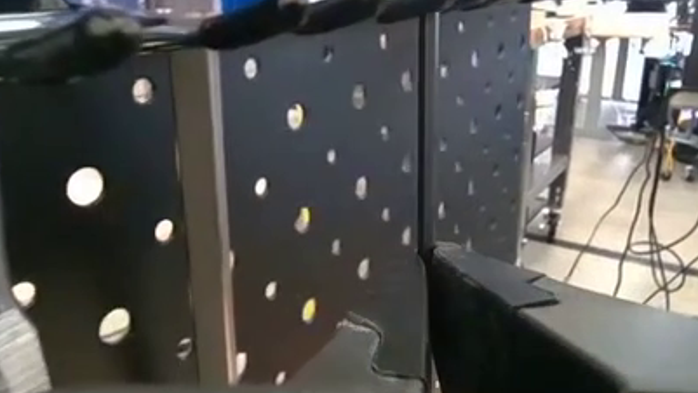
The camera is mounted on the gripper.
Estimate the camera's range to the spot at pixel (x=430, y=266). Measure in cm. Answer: 9.5 centimeters.
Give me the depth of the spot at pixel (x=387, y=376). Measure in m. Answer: About 0.060 meters.
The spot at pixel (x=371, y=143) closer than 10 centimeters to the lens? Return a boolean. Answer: False
